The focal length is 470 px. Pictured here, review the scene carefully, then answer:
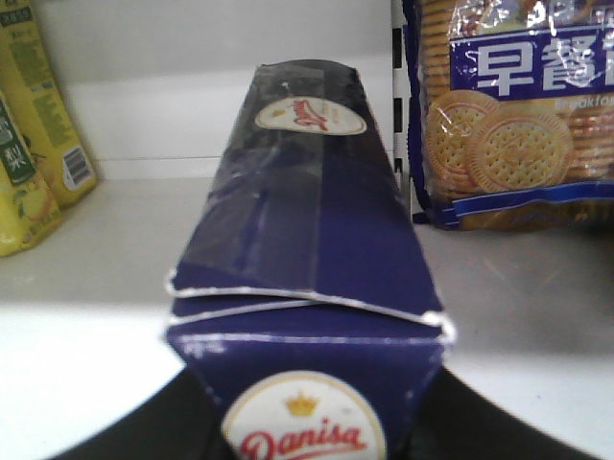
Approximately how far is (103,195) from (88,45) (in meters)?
0.12

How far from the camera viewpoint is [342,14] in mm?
333

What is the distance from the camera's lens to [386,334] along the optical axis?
6.3cm

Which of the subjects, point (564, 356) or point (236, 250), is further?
point (564, 356)

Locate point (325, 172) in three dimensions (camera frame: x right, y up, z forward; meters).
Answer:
(0.004, 0.009, 0.093)

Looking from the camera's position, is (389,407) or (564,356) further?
(564,356)

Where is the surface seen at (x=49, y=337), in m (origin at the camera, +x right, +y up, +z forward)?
(-0.137, -0.064, 0.252)

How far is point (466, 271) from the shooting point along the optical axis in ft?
0.84

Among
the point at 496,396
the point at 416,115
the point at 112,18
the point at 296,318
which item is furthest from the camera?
the point at 112,18

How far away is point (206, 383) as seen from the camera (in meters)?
0.07

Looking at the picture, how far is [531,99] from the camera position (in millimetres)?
247

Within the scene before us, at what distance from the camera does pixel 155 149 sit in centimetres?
41.4

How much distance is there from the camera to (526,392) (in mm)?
186

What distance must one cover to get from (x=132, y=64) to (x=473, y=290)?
0.31 meters

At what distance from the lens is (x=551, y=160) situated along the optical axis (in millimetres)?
255

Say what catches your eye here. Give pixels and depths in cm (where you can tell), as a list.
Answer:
- cookies (307,239): 7.5 cm
- clear-wrapped biscuit pack (507,115)
- shelf divider (398,115): 36.3 cm

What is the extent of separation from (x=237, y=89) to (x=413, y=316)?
0.34 meters

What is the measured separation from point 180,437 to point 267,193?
42mm
